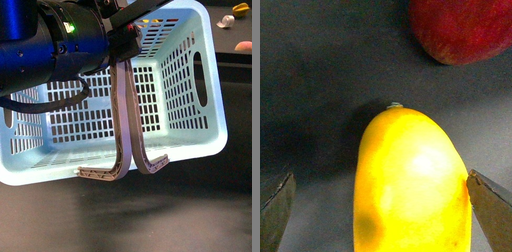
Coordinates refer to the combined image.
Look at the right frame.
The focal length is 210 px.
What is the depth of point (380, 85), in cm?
15.3
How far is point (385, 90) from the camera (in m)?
0.153
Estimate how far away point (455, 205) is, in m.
0.091
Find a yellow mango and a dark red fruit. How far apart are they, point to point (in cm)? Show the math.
Yellow mango: pixel (412, 183), depth ≈ 8.9 cm
Dark red fruit: pixel (464, 26), depth ≈ 10.6 cm
Difference across the image ≈ 8.2 cm
Depth difference = 10.6 - 8.9 = 1.7 cm
Distance = √(difference across the image² + depth difference²) = √(8.2² + 1.7²) = 8.4 cm
